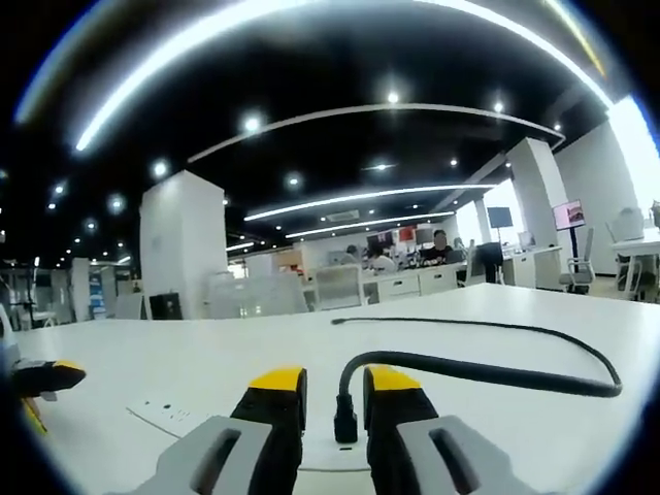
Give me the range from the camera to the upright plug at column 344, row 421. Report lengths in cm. 12.2 centimeters.
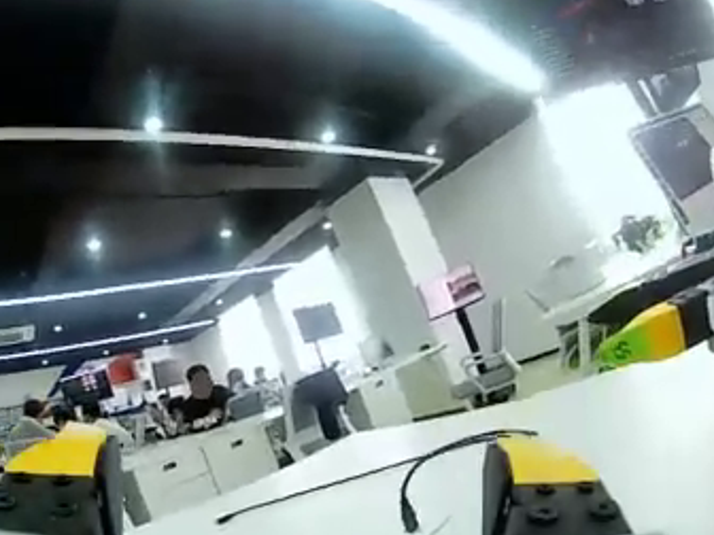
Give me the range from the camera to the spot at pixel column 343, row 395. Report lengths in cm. 248.3 centimeters.
